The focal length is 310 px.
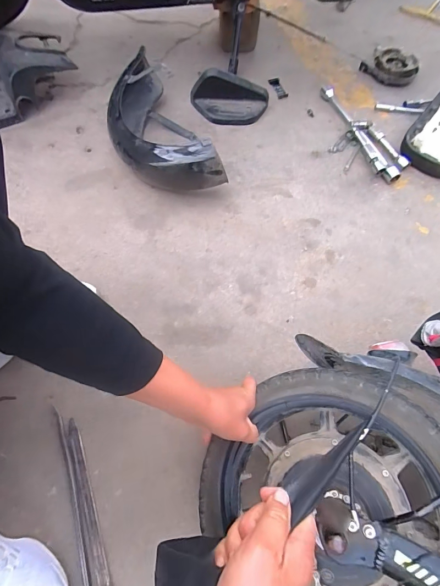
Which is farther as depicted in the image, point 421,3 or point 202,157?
point 421,3

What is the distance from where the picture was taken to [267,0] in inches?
44.26

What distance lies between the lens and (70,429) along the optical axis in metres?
0.52

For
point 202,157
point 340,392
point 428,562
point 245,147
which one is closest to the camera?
point 428,562

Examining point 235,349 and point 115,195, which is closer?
point 235,349

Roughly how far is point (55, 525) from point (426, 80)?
4.522 feet

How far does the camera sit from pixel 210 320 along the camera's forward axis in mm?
604

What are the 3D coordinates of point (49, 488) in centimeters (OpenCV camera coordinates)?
(-27.2, 31.2, 49.5)

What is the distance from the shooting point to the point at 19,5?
833 millimetres

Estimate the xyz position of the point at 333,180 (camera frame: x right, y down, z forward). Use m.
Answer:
(0.271, -0.269, 0.743)

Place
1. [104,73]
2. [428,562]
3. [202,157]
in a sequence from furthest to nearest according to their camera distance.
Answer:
[104,73]
[202,157]
[428,562]

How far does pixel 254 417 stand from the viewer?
413mm

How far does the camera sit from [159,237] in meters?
0.67

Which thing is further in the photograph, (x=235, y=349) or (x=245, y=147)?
(x=245, y=147)

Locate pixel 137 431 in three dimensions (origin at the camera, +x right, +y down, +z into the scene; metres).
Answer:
(-0.142, 0.237, 0.533)

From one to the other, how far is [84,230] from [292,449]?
1.928ft

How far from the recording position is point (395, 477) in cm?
37.0

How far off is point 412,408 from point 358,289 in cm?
30.5

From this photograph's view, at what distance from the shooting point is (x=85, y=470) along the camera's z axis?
501 millimetres

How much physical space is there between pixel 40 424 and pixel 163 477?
22.8 cm

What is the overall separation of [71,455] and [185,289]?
34.5 centimetres

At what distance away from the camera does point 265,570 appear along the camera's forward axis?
216mm

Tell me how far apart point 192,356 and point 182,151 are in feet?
1.33
